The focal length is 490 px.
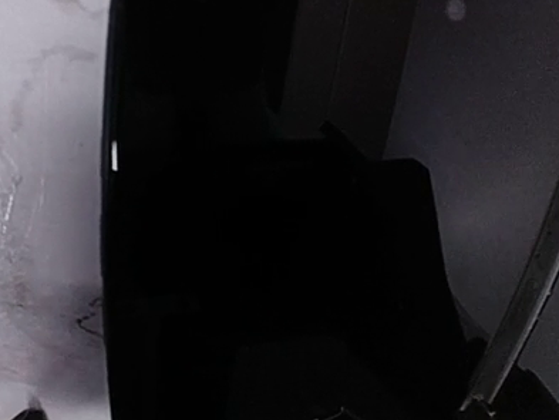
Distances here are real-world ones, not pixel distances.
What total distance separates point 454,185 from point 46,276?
0.067 meters

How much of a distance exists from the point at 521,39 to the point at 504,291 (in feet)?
0.144

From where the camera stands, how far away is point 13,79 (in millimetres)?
62

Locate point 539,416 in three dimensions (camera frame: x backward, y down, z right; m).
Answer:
(-0.103, 0.051, 0.065)

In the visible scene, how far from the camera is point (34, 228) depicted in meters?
0.072

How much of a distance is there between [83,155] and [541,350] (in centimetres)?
9.6

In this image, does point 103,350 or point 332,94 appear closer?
point 332,94

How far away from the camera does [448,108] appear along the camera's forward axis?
66 mm

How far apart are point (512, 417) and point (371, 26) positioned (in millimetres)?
94

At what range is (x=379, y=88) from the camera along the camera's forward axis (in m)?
0.063

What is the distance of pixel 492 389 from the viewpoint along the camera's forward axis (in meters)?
0.094

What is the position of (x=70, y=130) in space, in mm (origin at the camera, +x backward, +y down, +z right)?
(-67, -12, -31)

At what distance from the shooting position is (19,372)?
3.29 inches

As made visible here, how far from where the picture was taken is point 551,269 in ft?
0.271

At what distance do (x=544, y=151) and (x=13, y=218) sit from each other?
8.6 cm

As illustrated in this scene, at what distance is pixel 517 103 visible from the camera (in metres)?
0.067

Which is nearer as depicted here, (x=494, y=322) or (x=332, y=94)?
(x=332, y=94)

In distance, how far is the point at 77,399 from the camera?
0.290 ft

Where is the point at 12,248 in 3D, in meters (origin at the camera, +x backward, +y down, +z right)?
(-0.073, 0.007, -0.044)
